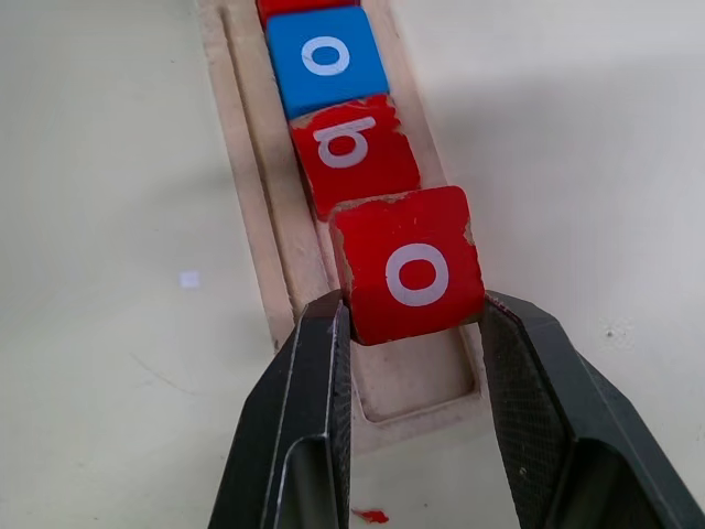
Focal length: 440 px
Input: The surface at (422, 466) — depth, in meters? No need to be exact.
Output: 0.12 meters
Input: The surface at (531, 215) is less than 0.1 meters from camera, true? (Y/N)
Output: N
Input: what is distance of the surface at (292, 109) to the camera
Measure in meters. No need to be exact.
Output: 0.13 meters
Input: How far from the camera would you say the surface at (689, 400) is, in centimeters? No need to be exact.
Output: 13 centimeters
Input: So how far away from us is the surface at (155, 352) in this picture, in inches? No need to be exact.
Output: 5 inches
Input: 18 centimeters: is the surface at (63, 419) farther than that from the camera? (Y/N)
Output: N
